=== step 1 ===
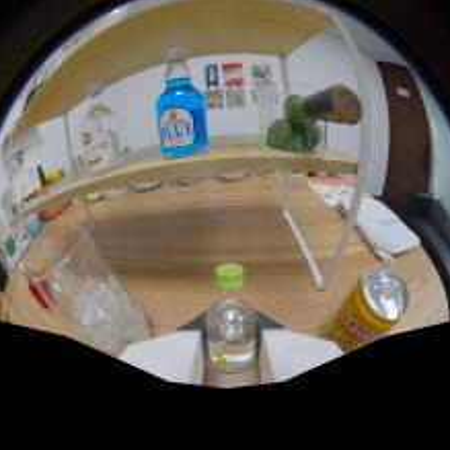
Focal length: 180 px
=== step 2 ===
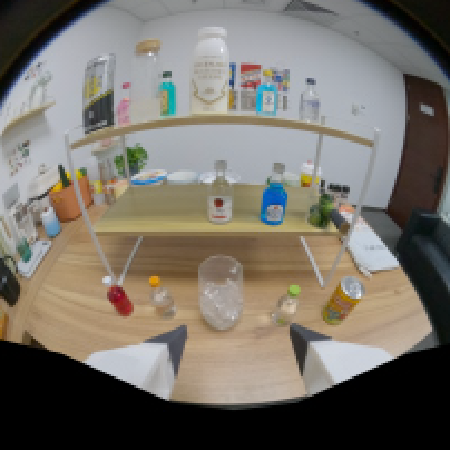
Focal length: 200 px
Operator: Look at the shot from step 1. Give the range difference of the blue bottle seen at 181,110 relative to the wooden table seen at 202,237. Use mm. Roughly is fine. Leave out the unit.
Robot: -205
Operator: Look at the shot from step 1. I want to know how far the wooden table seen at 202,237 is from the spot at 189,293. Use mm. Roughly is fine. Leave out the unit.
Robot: 117
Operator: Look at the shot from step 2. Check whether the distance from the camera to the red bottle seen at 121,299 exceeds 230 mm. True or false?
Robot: True.
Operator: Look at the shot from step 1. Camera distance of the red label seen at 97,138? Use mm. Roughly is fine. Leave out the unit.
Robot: 114
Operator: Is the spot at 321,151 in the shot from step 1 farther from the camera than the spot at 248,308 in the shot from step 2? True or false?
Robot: False.
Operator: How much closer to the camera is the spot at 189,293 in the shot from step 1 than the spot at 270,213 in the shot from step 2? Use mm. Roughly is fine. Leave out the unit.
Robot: 88
